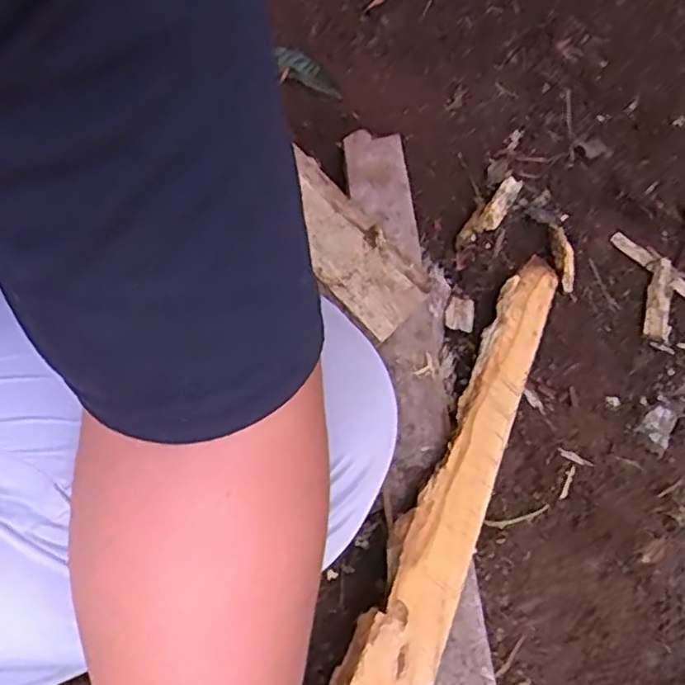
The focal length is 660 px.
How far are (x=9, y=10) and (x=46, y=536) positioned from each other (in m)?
0.22

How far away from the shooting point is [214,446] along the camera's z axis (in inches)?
9.18

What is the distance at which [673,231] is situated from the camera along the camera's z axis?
0.73 metres

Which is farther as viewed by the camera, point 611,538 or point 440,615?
point 611,538

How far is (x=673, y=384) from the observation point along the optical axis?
24.89 inches

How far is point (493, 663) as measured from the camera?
0.49 metres

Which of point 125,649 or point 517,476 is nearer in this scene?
point 125,649

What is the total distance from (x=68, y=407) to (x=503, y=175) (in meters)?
0.54

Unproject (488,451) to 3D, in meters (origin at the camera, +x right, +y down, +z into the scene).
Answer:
(0.117, 0.087, 0.529)

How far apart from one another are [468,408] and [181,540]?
0.34m

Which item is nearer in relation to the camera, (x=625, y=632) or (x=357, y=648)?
(x=357, y=648)

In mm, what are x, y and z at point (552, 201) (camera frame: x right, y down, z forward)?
(230, -154, 722)

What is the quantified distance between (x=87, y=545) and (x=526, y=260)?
0.53 m

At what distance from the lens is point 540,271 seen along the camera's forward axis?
64.6 cm

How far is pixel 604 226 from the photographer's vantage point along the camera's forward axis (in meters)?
0.72

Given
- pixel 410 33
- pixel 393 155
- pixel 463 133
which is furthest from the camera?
pixel 410 33

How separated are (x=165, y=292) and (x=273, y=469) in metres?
0.08

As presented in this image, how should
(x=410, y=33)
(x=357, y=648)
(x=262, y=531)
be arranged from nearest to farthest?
(x=262, y=531), (x=357, y=648), (x=410, y=33)

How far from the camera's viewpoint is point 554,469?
0.57 meters

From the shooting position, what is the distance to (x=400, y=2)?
83.0 cm

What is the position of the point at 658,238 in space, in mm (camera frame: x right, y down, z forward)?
(339, -111, 708)

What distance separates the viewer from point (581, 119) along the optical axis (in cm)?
76.5

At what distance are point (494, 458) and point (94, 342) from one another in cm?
38.6
